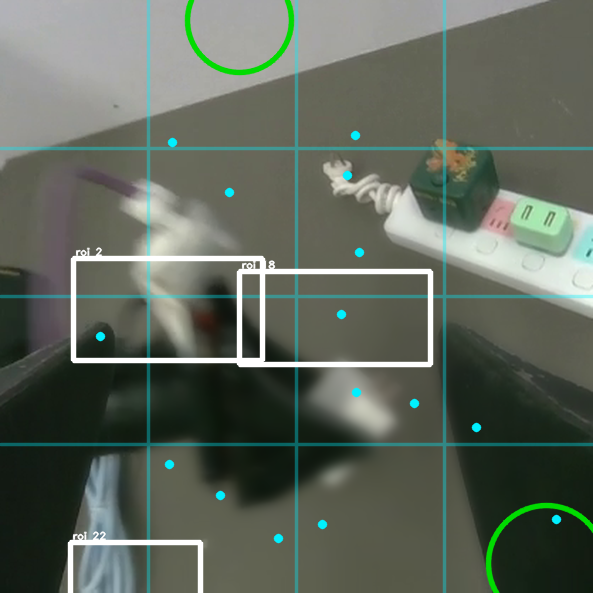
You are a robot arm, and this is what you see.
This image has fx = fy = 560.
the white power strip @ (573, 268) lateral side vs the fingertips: right
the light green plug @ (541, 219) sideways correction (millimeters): 201 to the right
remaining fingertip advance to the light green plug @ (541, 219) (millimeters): 219
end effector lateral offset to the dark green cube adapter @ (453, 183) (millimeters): 142 to the right
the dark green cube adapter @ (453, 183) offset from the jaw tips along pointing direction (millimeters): 265
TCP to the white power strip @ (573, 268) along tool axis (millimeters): 199
